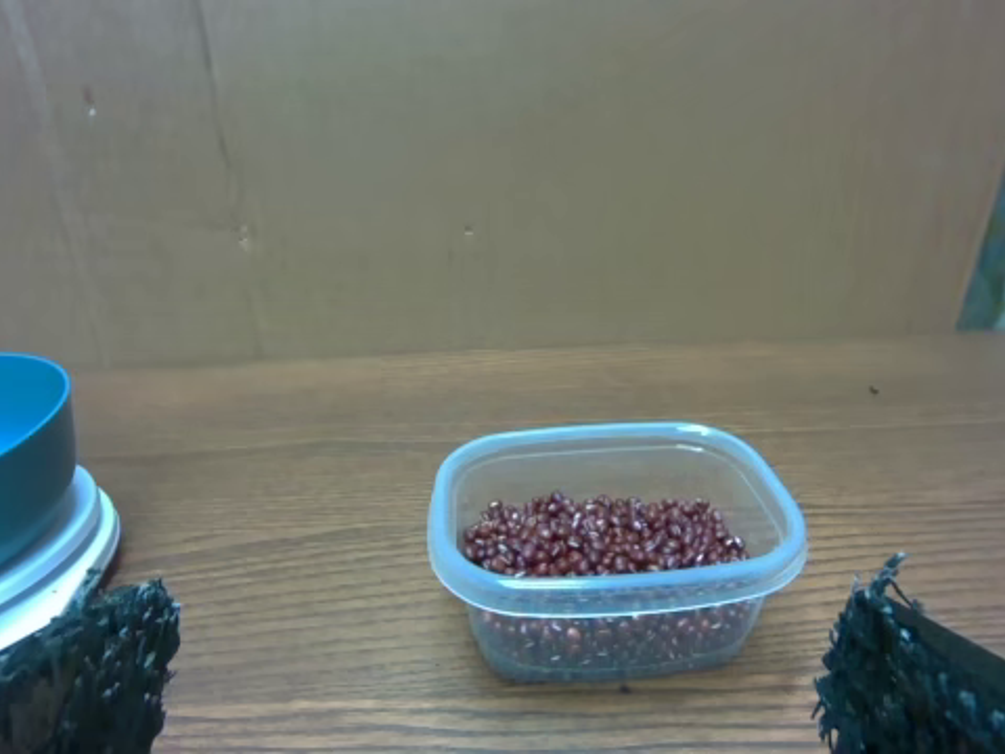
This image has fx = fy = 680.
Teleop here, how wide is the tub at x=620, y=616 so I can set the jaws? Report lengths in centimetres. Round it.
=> My estimate is 15 centimetres.
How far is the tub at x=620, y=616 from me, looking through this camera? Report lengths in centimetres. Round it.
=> Somewhere near 25 centimetres.
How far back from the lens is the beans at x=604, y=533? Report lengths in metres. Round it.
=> It's about 0.32 metres away.
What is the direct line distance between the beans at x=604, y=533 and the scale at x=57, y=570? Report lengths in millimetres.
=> I get 271 millimetres.
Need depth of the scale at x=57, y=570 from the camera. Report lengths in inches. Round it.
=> About 13 inches from the camera.
